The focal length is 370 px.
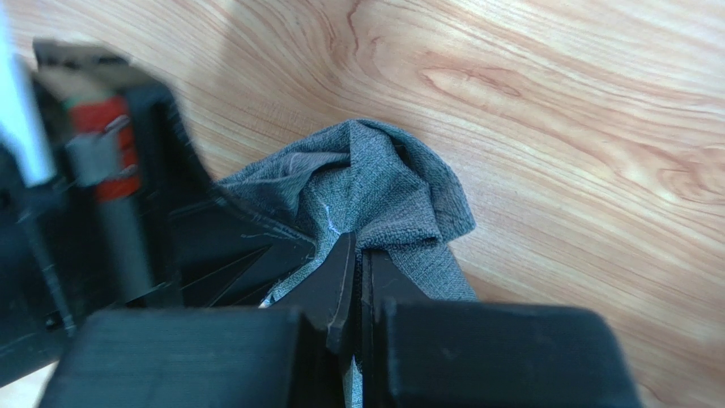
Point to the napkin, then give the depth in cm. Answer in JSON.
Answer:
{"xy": [379, 182], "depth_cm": 15.1}

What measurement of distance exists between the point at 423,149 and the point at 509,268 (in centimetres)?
8.3

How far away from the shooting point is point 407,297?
8.5 centimetres

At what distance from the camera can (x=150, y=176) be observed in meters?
0.09

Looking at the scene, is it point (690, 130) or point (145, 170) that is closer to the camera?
point (145, 170)

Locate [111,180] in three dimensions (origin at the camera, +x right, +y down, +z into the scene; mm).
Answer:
(-55, -5, 80)

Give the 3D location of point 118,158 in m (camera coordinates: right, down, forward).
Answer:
(-0.053, -0.010, 0.080)

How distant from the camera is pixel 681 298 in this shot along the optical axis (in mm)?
190

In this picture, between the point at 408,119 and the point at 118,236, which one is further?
the point at 408,119

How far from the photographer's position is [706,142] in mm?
173

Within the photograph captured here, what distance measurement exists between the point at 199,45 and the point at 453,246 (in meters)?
0.16

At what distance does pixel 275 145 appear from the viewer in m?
0.19

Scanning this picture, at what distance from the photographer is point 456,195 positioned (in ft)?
0.53

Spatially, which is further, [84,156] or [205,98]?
[205,98]

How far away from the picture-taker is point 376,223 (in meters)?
0.14

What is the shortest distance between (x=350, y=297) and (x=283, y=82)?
0.415 ft

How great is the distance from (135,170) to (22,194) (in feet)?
0.07

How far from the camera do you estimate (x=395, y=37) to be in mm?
171
